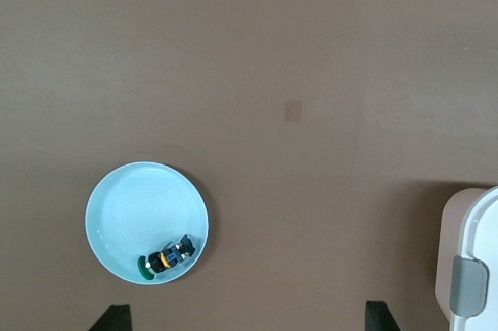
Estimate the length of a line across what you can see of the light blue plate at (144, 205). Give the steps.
True span ≈ 18.5 cm
Edges: (86, 223), (208, 223)
Span in the image = 208 - 86 = 122 px
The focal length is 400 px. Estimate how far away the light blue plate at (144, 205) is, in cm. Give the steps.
Distance = focal length · true span / span in the image = 400 · 18.5 / 122 = 60.7 cm
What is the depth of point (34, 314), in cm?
62.1
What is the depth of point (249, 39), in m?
0.577
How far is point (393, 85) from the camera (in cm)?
57.5
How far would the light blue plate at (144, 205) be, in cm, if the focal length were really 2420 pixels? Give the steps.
Distance = focal length · true span / span in the image = 2420 · 18.5 / 122 = 367.0 cm
